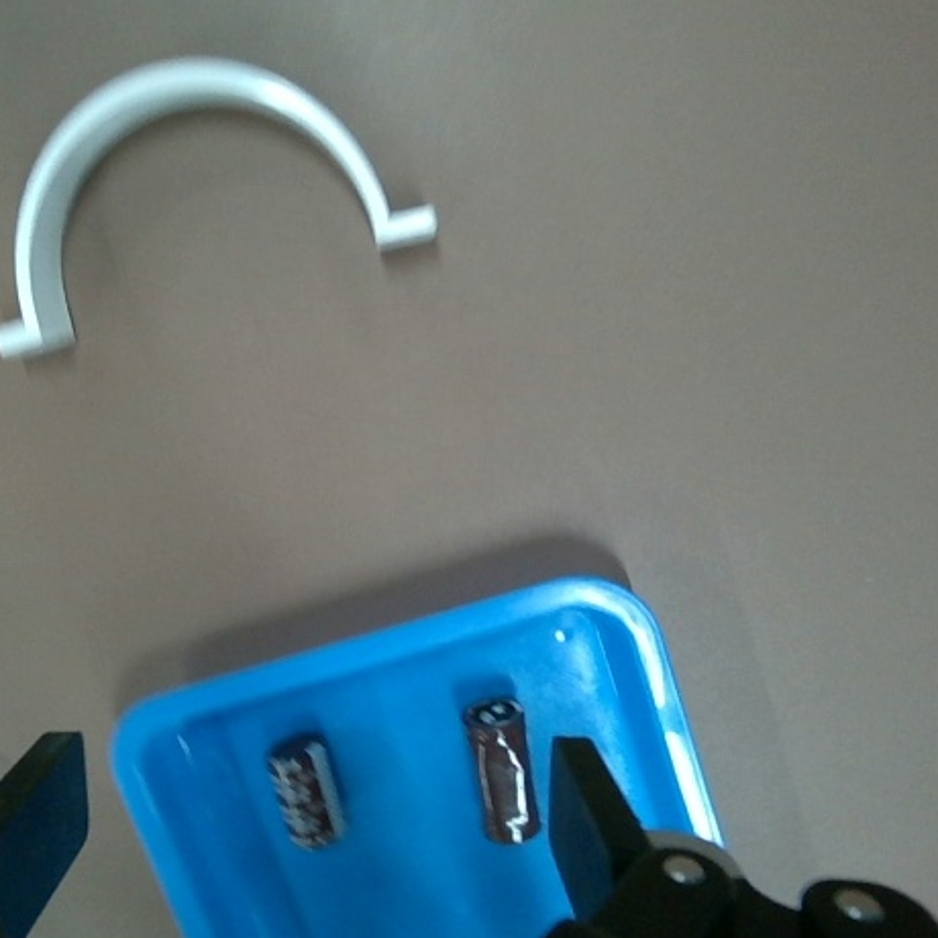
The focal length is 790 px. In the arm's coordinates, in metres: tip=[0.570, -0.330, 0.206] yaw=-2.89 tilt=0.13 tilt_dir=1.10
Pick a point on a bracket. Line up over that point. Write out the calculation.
Bracket: at (198, 86)
Going straight down, the gripper lands at: (383, 529)
Offset right in the image ≈ -0.070 m
Offset up in the image ≈ 0.193 m
Image right, in the arm's axes = (cos(yaw), sin(yaw)) = (cos(-2.89), sin(-2.89)) = (-0.969, -0.249)
Image up, in the arm's axes = (-sin(yaw), cos(yaw)) = (0.249, -0.969)
Move = offset right · image right + offset up · image up = -0.070 · (-0.969, -0.249) + 0.193 · (0.249, -0.969) = (0.116, -0.170) m
Goal = tip + move = (0.570, -0.330) + (0.116, -0.170) = (0.686, -0.500) m
Length of the move = √(0.116² + (-0.170)²) = 0.206 m
Lined up already (within 0.02 m)? 0.206 ≥ 0.02, so no
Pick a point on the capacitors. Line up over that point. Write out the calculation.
Capacitors: at (302, 784)
Going straight down, the gripper lands at: (383, 529)
Offset right in the image ≈ -0.038 m
Offset up in the image ≈ -0.116 m
Image right, in the arm's axes = (cos(yaw), sin(yaw)) = (cos(-2.89), sin(-2.89)) = (-0.969, -0.249)
Image up, in the arm's axes = (-sin(yaw), cos(yaw)) = (0.249, -0.969)
Move = offset right · image right + offset up · image up = -0.038 · (-0.969, -0.249) + (-0.116) · (0.249, -0.969) = (0.008, 0.122) m
Goal = tip + move = (0.570, -0.330) + (0.008, 0.122) = (0.578, -0.208) m
Length of the move = √(0.008² + 0.122²) = 0.122 m
Lined up already (within 0.02 m)? 0.122 ≥ 0.02, so no
